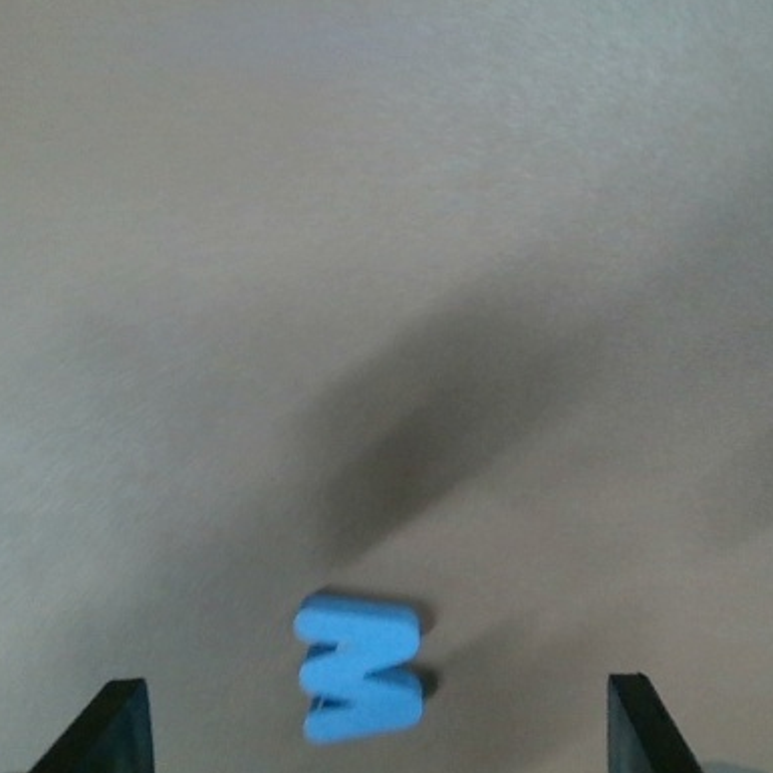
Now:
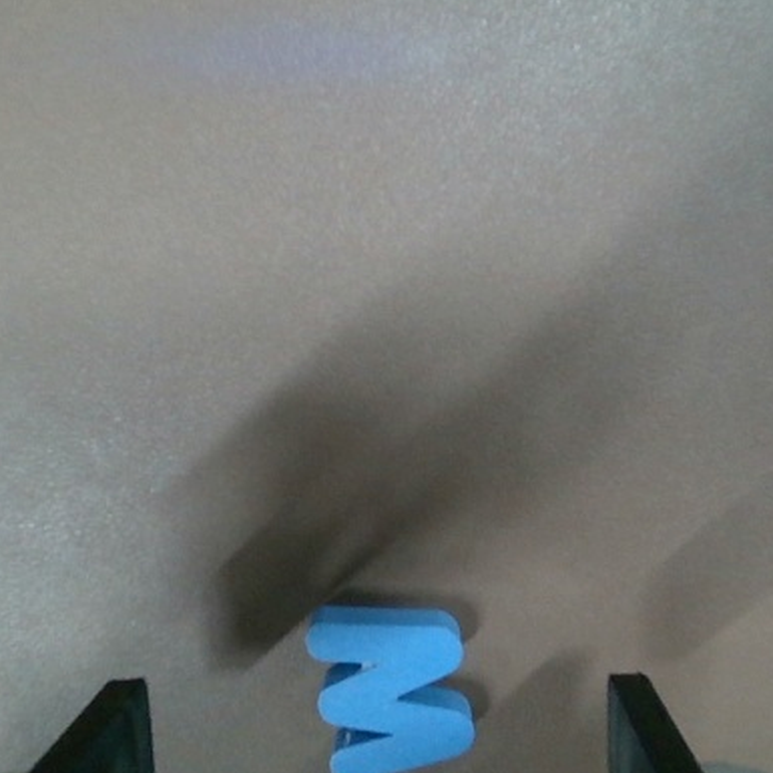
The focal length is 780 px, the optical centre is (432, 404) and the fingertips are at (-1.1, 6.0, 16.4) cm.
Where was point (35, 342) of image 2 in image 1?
[93, 338]
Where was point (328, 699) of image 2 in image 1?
[307, 672]
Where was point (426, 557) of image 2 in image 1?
[412, 548]
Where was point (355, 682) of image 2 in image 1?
[331, 660]
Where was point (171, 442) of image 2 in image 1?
[210, 439]
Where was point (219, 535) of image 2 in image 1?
[239, 525]
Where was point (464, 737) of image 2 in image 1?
[415, 711]
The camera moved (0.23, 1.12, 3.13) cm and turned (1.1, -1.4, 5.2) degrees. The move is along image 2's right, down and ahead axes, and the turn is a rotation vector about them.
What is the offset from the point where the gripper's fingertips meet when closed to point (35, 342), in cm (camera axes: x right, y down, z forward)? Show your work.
Same point in image 1: (93, 338)
Lens distortion: small
Without the rotation = (93, 338) rotated by (-1.1, 1.4, -5.2) degrees = (112, 383)
Shift in x = 112 - 35 = 77 px
Pixels from centre = 112 - 432 = -320 px
Depth = (focal length * move right - pixels from centre * move ahead) / shift = (780 * 0.23 - (-320) * 3.13) / 77 = (179.4 - (-1001.6)) / 77 = 1181 / 77 = 15.3 cm
Right of the camera = (x - centre x) * depth / focal length = (35 - 432) * 15.3 / 780 = -7.8 cm
Down from the camera = (y - centre y) * depth / focal length = (342 - 404) * 15.3 / 780 = -1.2 cm
From the fingertips = (right, down, depth) - fingertips = (-7.8, -1.2, 15.3) - (-1.1, 6.0, 16.4) = (-6.7, -7.2, -1.1) cm
If I closed now, would that point be between the fingertips? no
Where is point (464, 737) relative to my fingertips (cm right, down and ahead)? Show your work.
Same point in image 1: (415, 711)
Lens distortion: small
Without the rotation = (415, 711) rotated by (-1.1, 1.4, -5.2) degrees = (463, 728)
Shift in y = 728 - 737 = -9 px, too small to triangulate
Depth ~ 16.5 cm
Right of the camera = (x - centre x) * depth / focal length = (464 - 432) * 16.5 / 780 = 0.7 cm
Down from the camera = (y - centre y) * depth / focal length = (737 - 404) * 16.5 / 780 = 7.0 cm
From the fingertips = (right, down, depth) - fingertips = (0.7, 7.0, 16.5) - (-1.1, 6.0, 16.4) = (1.8, 1.0, 0.1) cm
If I closed now, would that point be between the fingertips? maybe
